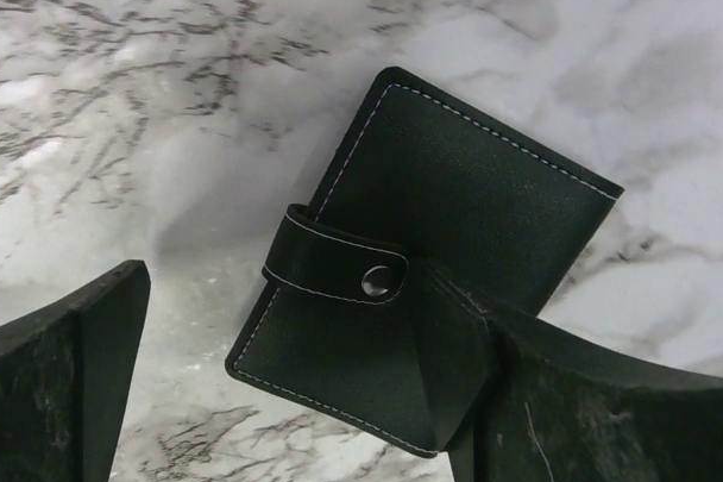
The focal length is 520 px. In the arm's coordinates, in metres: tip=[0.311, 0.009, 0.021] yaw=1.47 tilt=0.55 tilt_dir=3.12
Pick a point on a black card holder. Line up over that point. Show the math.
Black card holder: pixel (453, 207)
Spot straight below the gripper: (277, 269)
Offset right in the picture ≈ 0.051 m
Offset up in the picture ≈ 0.017 m
Picture right, in the arm's axes = (cos(yaw), sin(yaw)) = (cos(1.47), sin(1.47)) = (0.101, 0.995)
Picture up, in the arm's axes = (-sin(yaw), cos(yaw)) = (-0.995, 0.101)
Move = offset right · picture right + offset up · picture up = 0.051 · (0.101, 0.995) + 0.017 · (-0.995, 0.101) = (-0.012, 0.052) m
New position = tip + move = (0.311, 0.009) + (-0.012, 0.052) = (0.299, 0.061) m
Distance to move = √((-0.012)² + 0.052²) = 0.053 m
Lined up already (within 0.02 m)? 0.053 ≥ 0.02, so no
